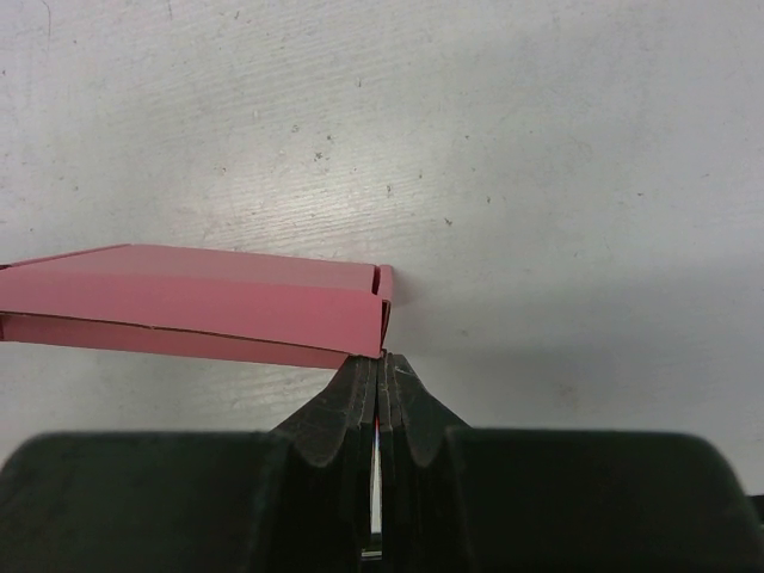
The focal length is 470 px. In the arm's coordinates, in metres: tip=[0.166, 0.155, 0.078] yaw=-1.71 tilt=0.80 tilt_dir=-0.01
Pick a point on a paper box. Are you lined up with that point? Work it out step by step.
Paper box: pixel (192, 305)
Spot straight below the gripper: (370, 344)
Gap right in the picture ≈ -0.053 m
Gap up in the picture ≈ 0.013 m
Picture right, in the arm's axes = (cos(yaw), sin(yaw)) = (cos(-1.71), sin(-1.71)) = (-0.139, -0.990)
Picture up, in the arm's axes = (-sin(yaw), cos(yaw)) = (0.990, -0.139)
Move = gap right × picture right + gap up × picture up = -0.053 × (-0.139, -0.990) + 0.013 × (0.990, -0.139) = (0.020, 0.051) m
Goal = tip + move = (0.166, 0.155) + (0.020, 0.051) = (0.186, 0.206) m
Length of the move = √(0.020² + 0.051²) = 0.055 m
Lined up (within 0.02 m)? 0.055 ≥ 0.02, so no
